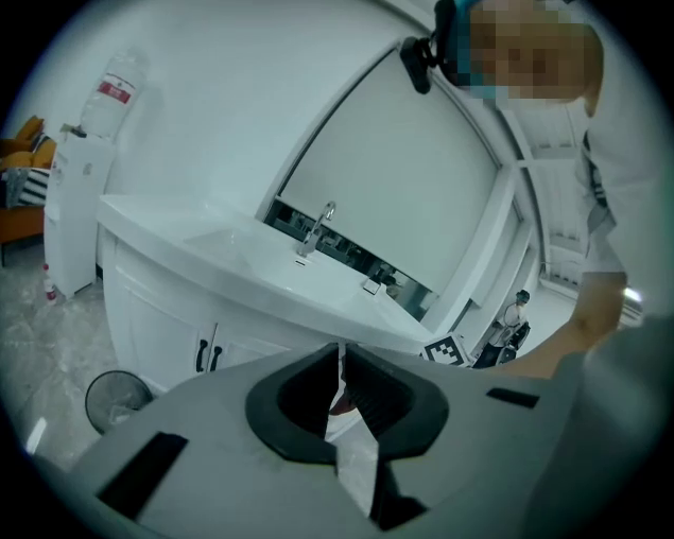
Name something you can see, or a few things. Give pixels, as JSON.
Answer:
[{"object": "water dispenser", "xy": [89, 200]}]

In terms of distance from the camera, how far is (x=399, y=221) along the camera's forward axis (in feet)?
3.30

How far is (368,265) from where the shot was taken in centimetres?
112.7

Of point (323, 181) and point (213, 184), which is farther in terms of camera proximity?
point (323, 181)

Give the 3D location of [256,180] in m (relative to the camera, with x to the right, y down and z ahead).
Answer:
(-0.355, -0.389, 0.606)

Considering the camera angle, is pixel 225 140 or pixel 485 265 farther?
pixel 485 265

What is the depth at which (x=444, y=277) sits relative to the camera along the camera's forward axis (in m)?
1.24

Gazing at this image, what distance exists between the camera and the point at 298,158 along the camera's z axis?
767mm

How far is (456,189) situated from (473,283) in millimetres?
820

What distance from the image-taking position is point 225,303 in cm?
27.0

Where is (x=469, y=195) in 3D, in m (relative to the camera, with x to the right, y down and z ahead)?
(1.128, -0.622, 1.053)

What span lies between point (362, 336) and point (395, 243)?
86.0 centimetres

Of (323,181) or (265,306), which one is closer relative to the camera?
(265,306)

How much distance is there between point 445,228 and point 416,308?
2.635 feet

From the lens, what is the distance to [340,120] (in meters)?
0.72

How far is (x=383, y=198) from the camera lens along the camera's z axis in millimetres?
940

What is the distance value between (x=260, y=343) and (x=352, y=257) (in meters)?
0.88

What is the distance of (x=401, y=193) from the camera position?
3.116ft
